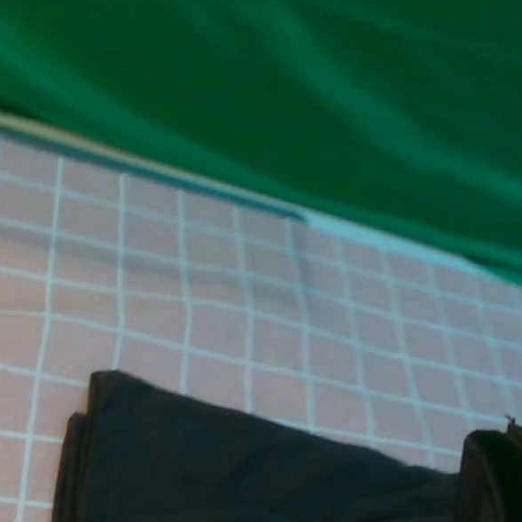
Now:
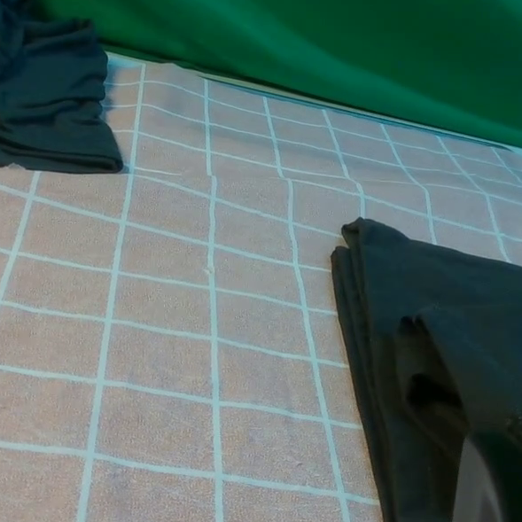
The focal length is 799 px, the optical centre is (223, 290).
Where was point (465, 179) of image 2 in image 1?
[241, 279]
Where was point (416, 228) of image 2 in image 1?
[168, 365]
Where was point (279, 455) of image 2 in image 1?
out of view
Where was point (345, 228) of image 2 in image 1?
[93, 377]
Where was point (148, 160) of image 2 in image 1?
out of view
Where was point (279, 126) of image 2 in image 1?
[65, 209]
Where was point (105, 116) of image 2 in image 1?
out of view
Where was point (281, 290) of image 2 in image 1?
[3, 479]
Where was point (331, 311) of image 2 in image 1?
[47, 503]
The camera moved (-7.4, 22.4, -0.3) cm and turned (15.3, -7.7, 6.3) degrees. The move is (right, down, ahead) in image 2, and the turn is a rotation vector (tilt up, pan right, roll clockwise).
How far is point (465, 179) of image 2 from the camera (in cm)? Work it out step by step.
In image 1: (241, 279)
Lens distortion: small
Corrected for the turn = (241, 279) rotated by (-15.3, 7.7, -6.3) degrees = (363, 490)
Parallax in y = 490 - 179 = 311 px
Pixels from centre = 490 - 290 = 200 px
Depth = (focal length * move down - pixels from centre * move ahead) / parallax = (799 * 22.4 - 200 * (-0.3)) / 311 = (17897.6 - (-60)) / 311 = 17957.6 / 311 = 57.7 cm
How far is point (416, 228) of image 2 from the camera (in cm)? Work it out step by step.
In image 1: (168, 365)
Lens distortion: small
Corrected for the turn = (168, 365) rotated by (-15.3, 7.7, -6.3) degrees = (297, 591)
Parallax in y = 591 - 228 = 363 px
Pixels from centre = 591 - 290 = 301 px
Depth = (focal length * move down - pixels from centre * move ahead) / parallax = (799 * 22.4 - 301 * (-0.3)) / 363 = (17897.6 - (-90.3)) / 363 = 17987.9 / 363 = 49.6 cm
